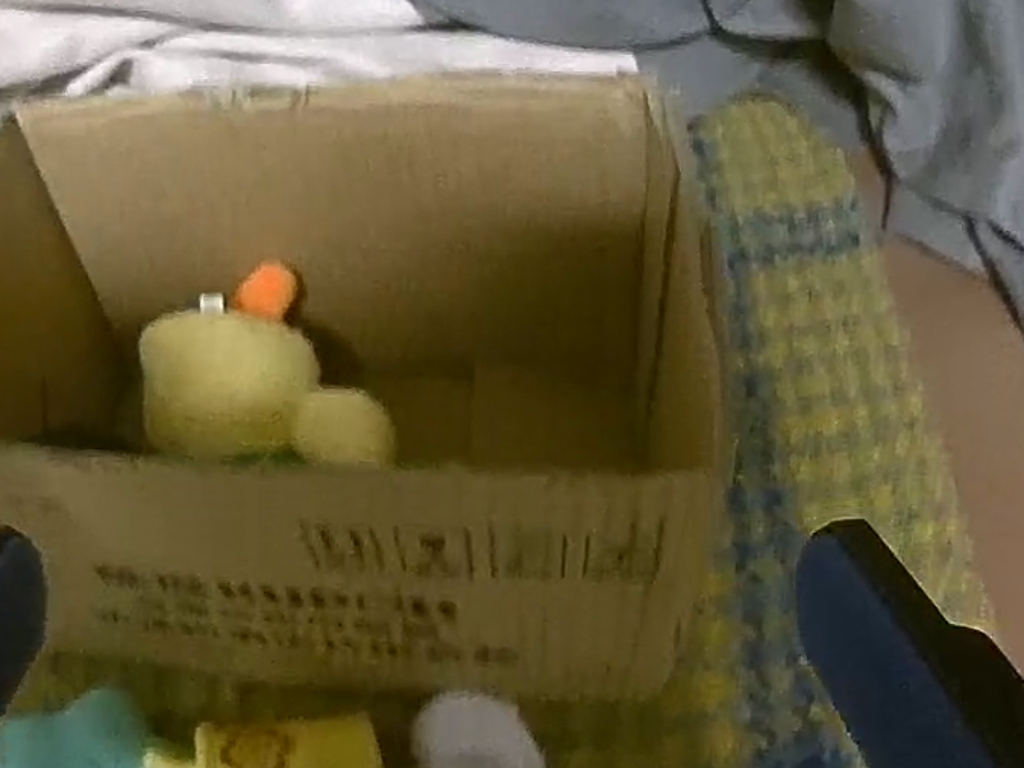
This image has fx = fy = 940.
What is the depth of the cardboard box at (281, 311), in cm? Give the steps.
Physical size ≈ 19.4 cm
Endpoints: (276, 678), (285, 91)
Size in the image = √((285 - 276)² + (678 - 91)²) = 587 px
Depth = focal length · physical size / size in the image = 940 · 19.4 / 587 = 31.1 cm
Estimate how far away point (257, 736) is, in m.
0.26
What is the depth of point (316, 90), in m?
0.31
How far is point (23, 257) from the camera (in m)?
0.33
